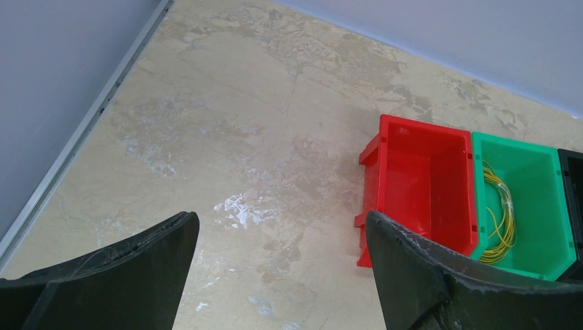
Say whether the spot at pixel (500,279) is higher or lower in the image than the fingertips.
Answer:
Lower.
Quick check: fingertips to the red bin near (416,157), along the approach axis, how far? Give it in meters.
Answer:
0.221 meters.
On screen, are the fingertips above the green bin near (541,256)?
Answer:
Yes.
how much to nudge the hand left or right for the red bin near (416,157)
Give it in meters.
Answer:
0.185 meters to the right.
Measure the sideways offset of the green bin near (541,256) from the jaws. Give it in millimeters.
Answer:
317 millimeters to the right.
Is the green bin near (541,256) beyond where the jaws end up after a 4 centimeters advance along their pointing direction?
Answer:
Yes.
